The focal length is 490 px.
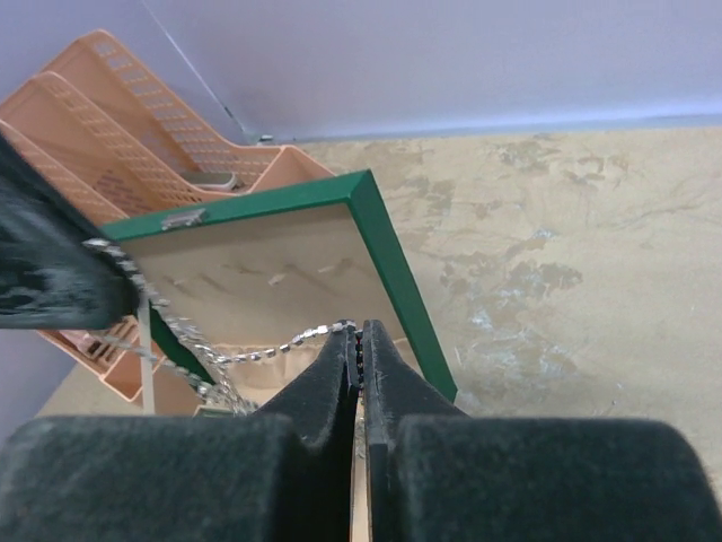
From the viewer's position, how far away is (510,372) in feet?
1.24

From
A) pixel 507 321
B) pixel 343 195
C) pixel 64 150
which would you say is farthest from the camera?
pixel 64 150

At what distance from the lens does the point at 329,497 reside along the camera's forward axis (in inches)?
2.15

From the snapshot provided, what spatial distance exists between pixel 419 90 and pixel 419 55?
49mm

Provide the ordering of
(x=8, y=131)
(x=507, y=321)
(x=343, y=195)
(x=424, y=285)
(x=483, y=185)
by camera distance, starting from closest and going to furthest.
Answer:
(x=343, y=195) < (x=507, y=321) < (x=424, y=285) < (x=483, y=185) < (x=8, y=131)

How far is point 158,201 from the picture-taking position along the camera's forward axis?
72.3cm

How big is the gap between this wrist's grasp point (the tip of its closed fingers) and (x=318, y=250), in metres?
0.14

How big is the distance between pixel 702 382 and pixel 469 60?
1.296 ft

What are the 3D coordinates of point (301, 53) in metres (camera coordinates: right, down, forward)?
(-0.079, -0.291, 0.659)

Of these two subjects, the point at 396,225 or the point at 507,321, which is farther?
the point at 396,225

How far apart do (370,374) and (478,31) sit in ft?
1.66

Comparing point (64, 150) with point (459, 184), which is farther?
point (64, 150)

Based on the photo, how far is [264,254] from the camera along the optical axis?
0.31 m

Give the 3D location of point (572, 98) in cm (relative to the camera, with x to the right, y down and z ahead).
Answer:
(22.4, -18.2, 51.7)

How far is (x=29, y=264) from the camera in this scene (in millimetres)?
107

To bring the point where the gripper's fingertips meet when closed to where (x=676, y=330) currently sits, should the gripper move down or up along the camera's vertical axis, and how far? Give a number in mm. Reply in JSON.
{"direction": "down", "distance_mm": 24}

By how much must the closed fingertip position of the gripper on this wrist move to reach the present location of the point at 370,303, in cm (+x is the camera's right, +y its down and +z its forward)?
(0.6, 0.2, 15.0)

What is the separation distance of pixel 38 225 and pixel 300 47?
24.25 inches

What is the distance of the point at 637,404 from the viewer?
0.32 m

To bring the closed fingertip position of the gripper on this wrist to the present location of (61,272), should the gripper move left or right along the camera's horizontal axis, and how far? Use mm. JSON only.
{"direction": "left", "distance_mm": 66}

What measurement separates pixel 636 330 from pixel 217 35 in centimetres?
66.5

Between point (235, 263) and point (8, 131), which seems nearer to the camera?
point (235, 263)

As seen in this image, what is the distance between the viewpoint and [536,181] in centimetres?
49.0

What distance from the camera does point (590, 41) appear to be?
1.514 feet

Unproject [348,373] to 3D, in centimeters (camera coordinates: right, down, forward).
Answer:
(-0.3, 2.1, 9.9)

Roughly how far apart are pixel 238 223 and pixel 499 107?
395 millimetres

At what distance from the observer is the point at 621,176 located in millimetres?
446
